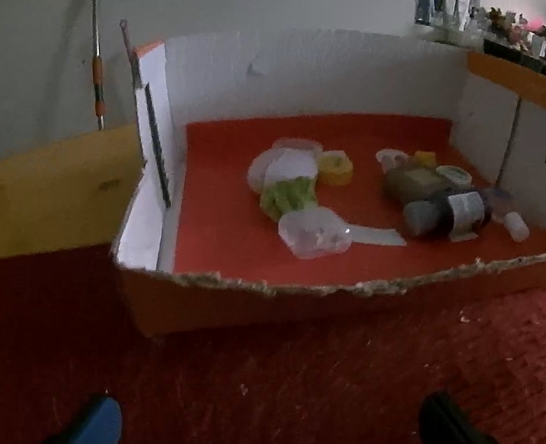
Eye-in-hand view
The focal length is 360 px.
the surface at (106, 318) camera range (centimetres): 16.7
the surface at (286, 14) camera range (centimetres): 114.1
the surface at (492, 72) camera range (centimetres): 25.8
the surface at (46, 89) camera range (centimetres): 113.9
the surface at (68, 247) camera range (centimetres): 22.3
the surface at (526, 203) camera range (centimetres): 23.8
